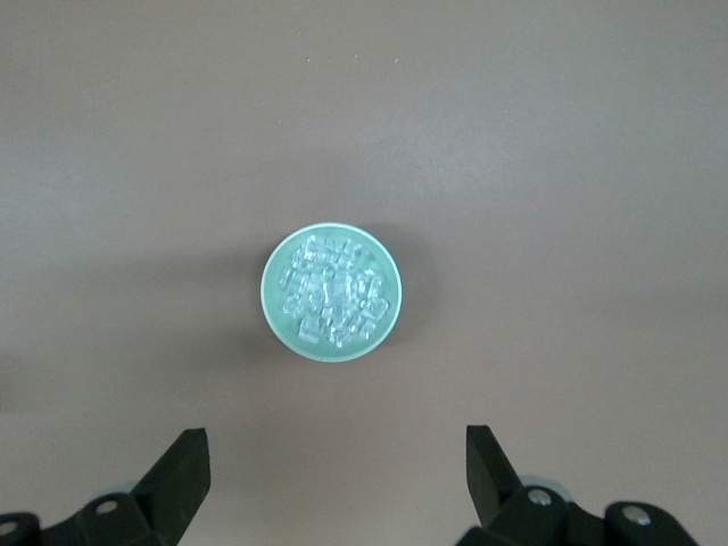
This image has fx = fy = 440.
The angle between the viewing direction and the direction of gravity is 9°.
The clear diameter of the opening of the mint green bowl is 12.8 cm.
